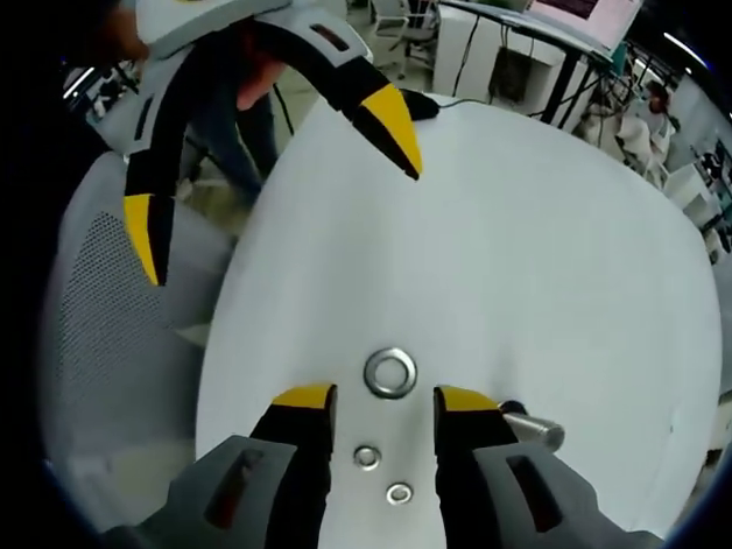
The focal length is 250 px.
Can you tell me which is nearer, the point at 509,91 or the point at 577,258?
the point at 577,258

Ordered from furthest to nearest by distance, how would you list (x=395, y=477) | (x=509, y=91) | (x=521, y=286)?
1. (x=509, y=91)
2. (x=521, y=286)
3. (x=395, y=477)

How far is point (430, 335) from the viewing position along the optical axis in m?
0.164

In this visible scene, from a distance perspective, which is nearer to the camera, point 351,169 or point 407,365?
point 407,365

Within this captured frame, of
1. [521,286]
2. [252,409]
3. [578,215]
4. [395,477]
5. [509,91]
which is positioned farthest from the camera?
[509,91]

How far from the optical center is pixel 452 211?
0.665 feet

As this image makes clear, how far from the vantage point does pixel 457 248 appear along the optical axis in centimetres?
18.8

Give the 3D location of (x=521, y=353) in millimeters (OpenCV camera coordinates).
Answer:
(115, 59, 151)

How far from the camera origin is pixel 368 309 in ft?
0.571

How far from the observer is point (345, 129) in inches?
10.20

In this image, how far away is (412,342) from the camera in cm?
16.3

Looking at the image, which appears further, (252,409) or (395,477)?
(252,409)

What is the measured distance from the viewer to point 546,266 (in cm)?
17.7

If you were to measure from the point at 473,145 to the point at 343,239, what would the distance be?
0.191m

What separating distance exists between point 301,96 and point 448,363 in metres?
2.151

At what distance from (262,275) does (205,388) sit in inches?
4.28

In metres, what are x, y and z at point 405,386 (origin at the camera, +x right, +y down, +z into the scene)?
(0.025, 0.074, 0.151)

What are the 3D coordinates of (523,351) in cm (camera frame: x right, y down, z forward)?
(11.8, 5.7, 15.2)

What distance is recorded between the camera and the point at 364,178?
223 mm

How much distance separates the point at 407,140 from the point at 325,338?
134 mm

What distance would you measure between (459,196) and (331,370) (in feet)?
0.599

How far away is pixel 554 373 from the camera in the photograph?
14.1cm

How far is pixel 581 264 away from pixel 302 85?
238.0 centimetres
